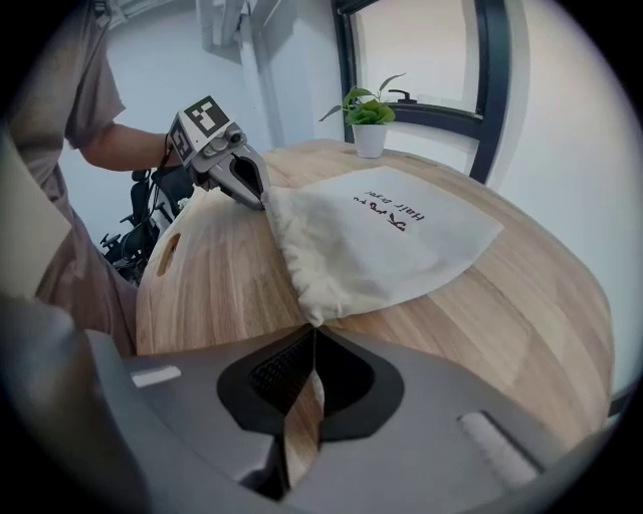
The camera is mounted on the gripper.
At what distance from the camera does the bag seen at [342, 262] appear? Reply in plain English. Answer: The range from the camera to the bag seen at [342, 262] is 14.2 centimetres.
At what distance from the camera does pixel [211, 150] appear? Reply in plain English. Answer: The range from the camera to pixel [211, 150] is 17.1 centimetres.
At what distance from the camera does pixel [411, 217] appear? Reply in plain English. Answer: The range from the camera to pixel [411, 217] is 17.4 centimetres.
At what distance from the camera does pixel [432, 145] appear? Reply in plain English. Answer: The range from the camera to pixel [432, 145] is 54.3 centimetres.
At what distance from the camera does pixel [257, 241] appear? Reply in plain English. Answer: The range from the camera to pixel [257, 241] is 18.7 centimetres.
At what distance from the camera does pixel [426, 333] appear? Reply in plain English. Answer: The range from the camera to pixel [426, 333] is 9.2 centimetres.
